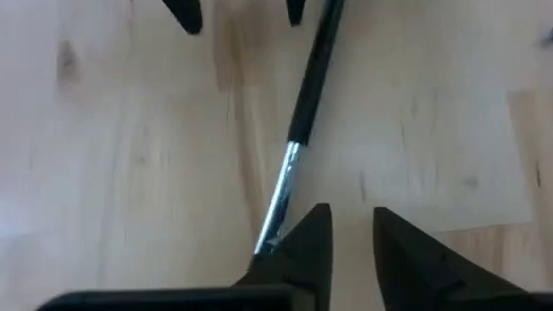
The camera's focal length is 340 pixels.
Question: how much do i slide the jaws over and up or down so they're lined up on the thin dark brush seen at (312, 84)
[centimeters] Number only. Count left and up as positive.
Answer: (1.5, 3.8)

